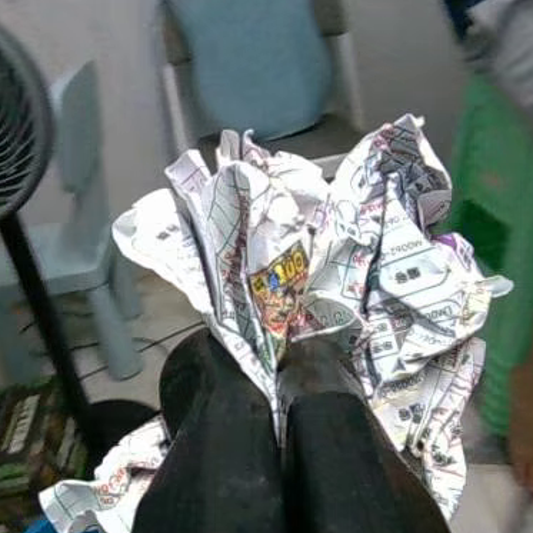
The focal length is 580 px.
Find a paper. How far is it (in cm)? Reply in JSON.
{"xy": [285, 257], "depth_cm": 9.4}
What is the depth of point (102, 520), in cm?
9.8
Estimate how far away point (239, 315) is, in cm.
8.9
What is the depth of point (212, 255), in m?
0.091
